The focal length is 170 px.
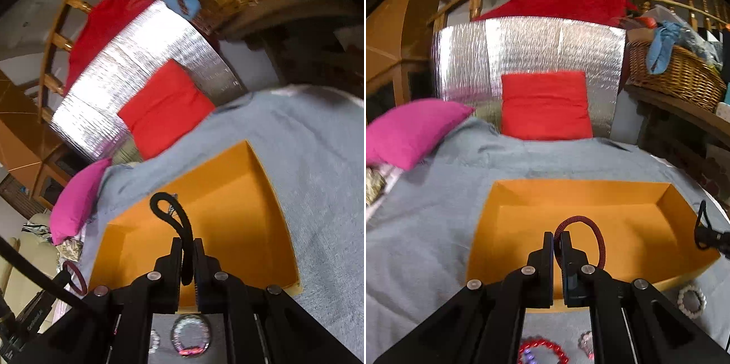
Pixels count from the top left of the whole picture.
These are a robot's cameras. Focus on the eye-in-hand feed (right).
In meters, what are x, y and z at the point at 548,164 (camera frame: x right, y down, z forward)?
(0.001, -0.047, 0.460)

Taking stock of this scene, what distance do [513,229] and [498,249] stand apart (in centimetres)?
4.4

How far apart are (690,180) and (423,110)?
90.1 cm

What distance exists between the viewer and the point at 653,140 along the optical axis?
900 mm

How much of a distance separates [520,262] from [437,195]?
0.866 ft

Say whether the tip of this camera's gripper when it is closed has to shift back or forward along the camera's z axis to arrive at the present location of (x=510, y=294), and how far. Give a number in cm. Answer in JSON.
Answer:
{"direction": "back", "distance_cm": 7.3}

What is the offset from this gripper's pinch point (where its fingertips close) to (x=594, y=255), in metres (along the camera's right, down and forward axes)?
(0.066, 0.068, 0.108)

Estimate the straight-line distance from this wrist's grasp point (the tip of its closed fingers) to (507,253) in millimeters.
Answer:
145

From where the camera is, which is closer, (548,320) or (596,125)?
(548,320)

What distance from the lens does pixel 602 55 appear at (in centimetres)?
67.3

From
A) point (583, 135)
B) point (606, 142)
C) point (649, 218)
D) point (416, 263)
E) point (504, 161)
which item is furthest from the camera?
point (583, 135)

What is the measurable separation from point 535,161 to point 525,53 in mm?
609

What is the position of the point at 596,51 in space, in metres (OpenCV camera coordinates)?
(0.235, -0.669, 0.665)

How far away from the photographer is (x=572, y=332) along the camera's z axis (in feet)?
0.47

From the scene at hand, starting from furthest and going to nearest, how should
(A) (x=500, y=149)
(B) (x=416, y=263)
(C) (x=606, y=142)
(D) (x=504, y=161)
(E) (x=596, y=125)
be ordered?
(E) (x=596, y=125), (C) (x=606, y=142), (A) (x=500, y=149), (D) (x=504, y=161), (B) (x=416, y=263)

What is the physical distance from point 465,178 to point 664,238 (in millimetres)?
462

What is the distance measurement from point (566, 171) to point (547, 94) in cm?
45.4

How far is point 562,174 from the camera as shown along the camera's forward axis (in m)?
0.42

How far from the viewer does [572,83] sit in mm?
719

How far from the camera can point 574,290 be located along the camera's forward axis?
0.209 ft

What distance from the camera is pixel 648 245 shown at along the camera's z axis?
24.6cm

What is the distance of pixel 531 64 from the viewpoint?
0.70 metres

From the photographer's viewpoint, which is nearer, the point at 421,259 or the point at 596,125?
the point at 421,259

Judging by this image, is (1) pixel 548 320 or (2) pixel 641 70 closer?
(1) pixel 548 320

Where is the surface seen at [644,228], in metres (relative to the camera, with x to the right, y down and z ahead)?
(0.182, 0.085, 0.279)

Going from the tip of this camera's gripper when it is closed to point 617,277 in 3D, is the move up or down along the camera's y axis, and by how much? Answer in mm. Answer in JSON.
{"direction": "down", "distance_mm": 93}

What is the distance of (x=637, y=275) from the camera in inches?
7.91
